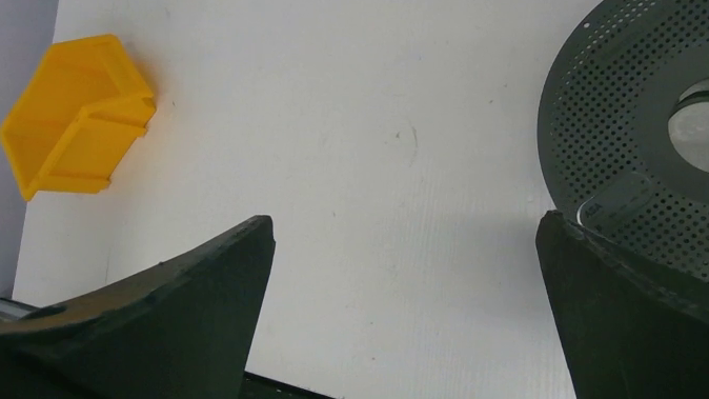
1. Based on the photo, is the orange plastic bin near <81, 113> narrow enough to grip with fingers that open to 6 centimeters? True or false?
False
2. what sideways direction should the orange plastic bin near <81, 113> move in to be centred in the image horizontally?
Right
